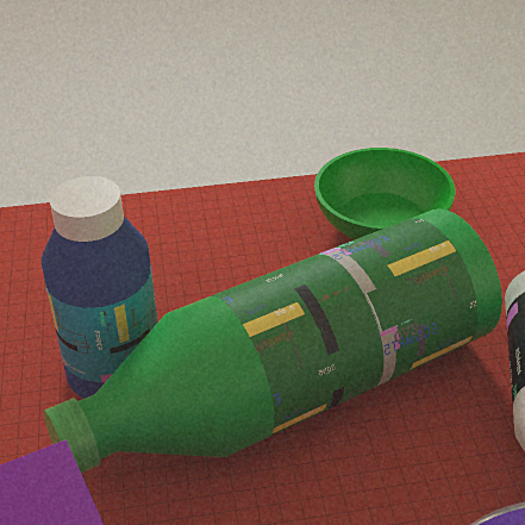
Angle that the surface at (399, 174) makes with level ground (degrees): 57 deg
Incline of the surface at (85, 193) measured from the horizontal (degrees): 0 deg
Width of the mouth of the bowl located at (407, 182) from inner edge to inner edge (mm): 76 millimetres
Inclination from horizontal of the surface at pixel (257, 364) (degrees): 45 deg
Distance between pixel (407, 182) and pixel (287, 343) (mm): 204 millimetres
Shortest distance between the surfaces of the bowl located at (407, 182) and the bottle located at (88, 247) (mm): 118 millimetres
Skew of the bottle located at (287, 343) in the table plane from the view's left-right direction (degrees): 30 deg
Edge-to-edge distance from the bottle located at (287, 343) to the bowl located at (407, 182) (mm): 15 millimetres
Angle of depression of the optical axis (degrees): 40 deg
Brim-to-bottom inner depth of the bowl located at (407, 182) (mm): 23 millimetres
